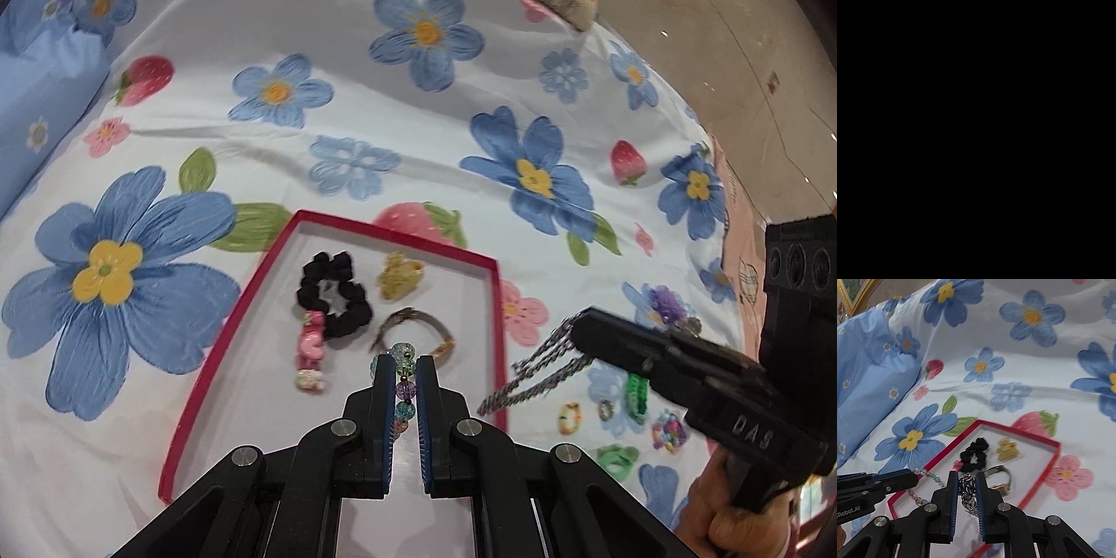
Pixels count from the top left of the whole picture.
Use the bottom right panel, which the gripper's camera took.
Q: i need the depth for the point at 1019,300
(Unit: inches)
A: Roughly 14.4 inches
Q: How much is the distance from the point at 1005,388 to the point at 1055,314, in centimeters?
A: Roughly 26.5 centimeters
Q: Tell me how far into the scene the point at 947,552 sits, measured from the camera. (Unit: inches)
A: Roughly 7.2 inches
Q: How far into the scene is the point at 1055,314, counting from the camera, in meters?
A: Roughly 0.345 meters
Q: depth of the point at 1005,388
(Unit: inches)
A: Roughly 16.8 inches
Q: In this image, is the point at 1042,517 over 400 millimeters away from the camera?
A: No
